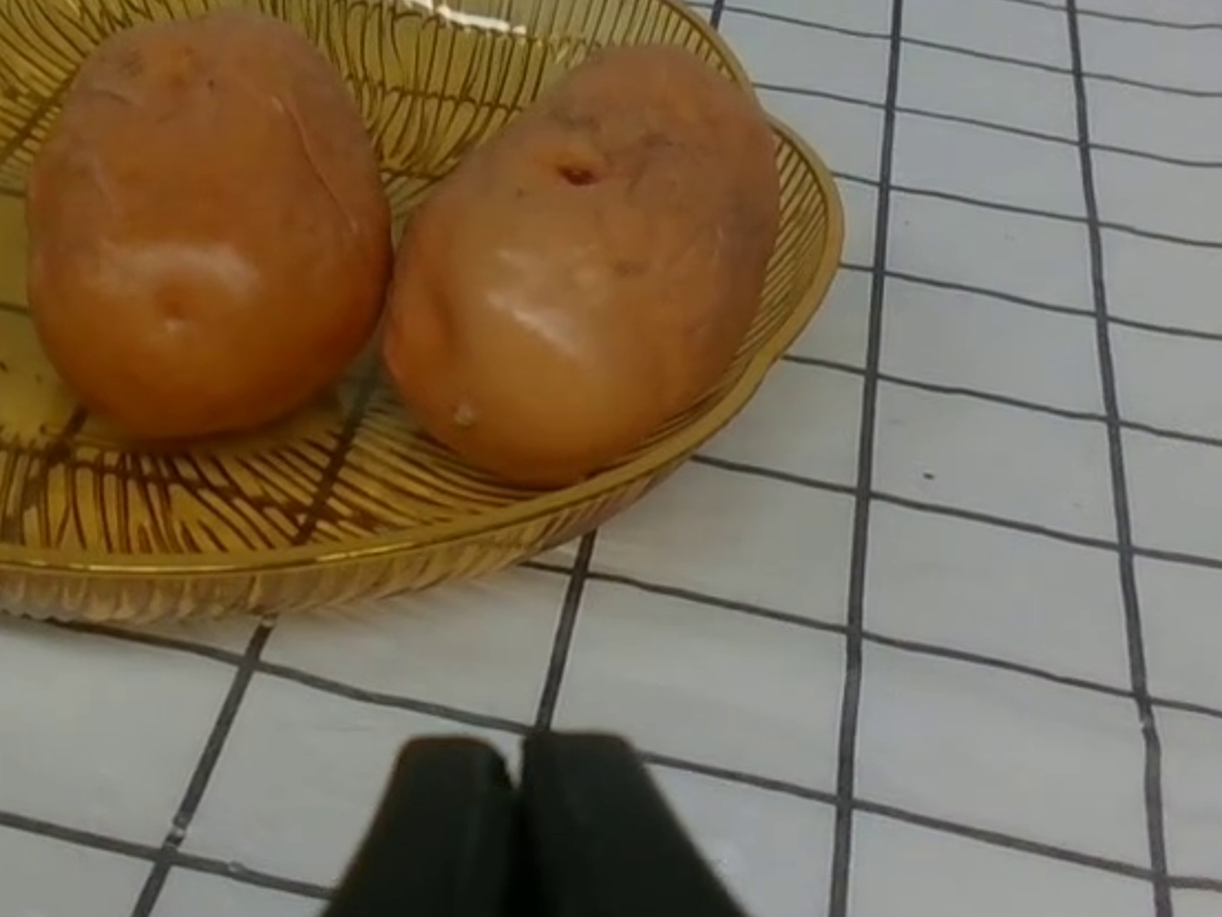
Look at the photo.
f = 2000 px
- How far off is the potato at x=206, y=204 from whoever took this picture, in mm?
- roughly 329 mm
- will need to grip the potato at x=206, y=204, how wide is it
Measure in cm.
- roughly 6.2 cm
